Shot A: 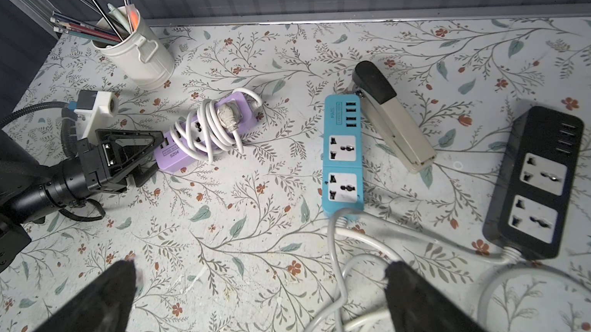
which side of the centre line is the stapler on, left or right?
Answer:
Right
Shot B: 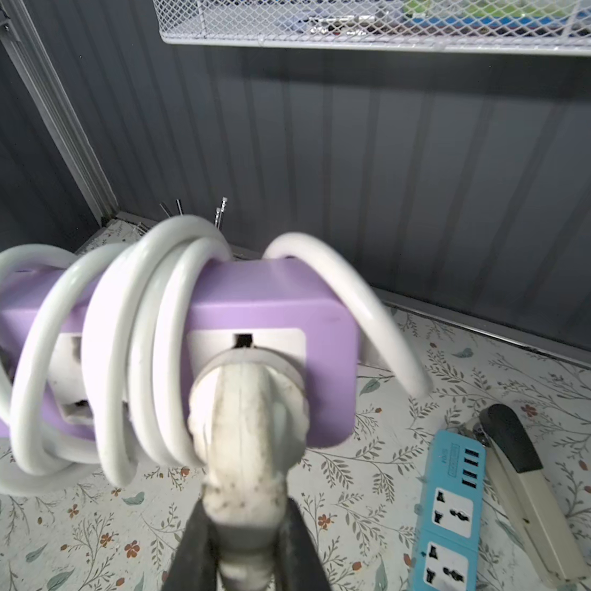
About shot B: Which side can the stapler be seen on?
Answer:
Right
